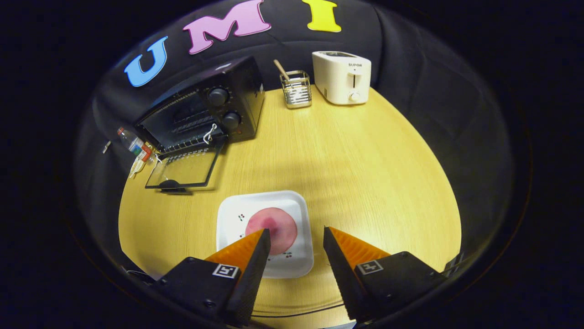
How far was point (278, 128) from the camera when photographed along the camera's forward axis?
354 mm

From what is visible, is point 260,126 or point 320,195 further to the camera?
point 260,126

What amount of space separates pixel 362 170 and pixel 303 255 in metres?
0.20

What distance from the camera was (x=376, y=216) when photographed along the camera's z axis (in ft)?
0.66

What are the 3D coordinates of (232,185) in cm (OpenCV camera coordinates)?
(-12.7, 4.4, 27.2)

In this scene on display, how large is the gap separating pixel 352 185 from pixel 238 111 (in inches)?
10.61

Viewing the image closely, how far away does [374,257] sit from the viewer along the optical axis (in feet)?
0.25

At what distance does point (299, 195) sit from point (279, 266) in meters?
0.14

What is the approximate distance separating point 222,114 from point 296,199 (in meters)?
0.24

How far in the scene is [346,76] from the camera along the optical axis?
0.967 feet

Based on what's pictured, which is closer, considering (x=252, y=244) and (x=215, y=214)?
(x=252, y=244)

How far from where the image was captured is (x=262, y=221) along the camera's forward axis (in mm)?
214

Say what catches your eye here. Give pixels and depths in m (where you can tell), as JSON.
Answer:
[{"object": "food", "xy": [273, 225], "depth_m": 0.208}, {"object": "white toaster", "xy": [342, 77], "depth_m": 0.301}, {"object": "wire holder", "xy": [296, 89]}, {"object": "white plate", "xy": [232, 214], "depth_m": 0.229}, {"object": "bottle", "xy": [132, 142]}, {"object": "oven", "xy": [205, 110]}]

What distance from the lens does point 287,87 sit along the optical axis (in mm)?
353

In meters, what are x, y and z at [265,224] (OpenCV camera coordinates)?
(-0.048, 0.104, 0.210)

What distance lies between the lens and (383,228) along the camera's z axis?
0.19m

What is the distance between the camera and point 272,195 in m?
0.24

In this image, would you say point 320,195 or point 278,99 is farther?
point 278,99
